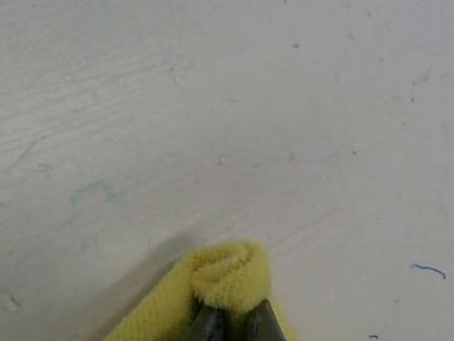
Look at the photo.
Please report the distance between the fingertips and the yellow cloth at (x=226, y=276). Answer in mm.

12mm

